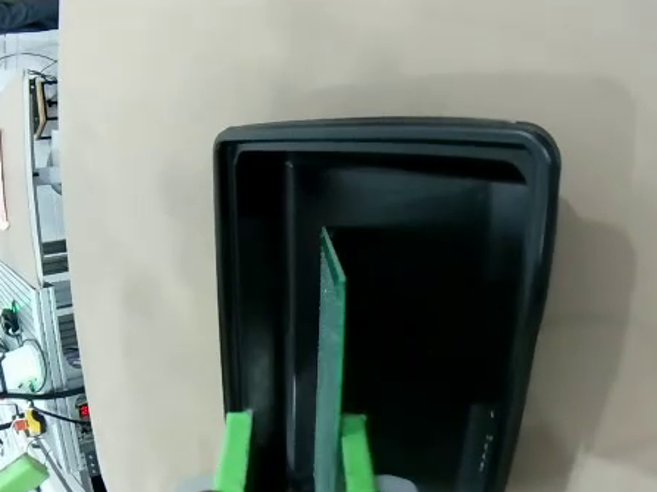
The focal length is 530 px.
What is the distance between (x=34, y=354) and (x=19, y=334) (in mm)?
238

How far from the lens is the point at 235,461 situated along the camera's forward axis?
0.115 meters

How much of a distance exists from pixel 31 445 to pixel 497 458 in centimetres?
189.9

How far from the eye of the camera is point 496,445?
136 mm

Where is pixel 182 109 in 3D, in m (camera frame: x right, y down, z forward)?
(-0.081, -0.079, 0.286)

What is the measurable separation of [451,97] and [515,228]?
4.8 cm

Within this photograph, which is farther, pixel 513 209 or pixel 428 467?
pixel 428 467

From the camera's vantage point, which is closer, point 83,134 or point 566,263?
point 566,263

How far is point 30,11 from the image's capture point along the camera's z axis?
222.9 centimetres

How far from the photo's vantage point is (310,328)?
226 mm

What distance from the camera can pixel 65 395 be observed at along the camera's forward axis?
4.377ft

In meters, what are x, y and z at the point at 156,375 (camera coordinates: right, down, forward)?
(-0.124, 0.092, 0.358)

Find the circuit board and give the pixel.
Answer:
(328, 363)

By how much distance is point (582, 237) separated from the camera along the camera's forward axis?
140 millimetres

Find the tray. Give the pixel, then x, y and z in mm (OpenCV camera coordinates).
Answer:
[390,132], at (18, -32, 148)

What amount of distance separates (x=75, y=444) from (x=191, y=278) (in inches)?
55.39

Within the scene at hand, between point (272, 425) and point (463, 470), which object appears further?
point (272, 425)

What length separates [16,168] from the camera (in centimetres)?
129.6

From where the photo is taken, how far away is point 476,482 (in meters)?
0.169
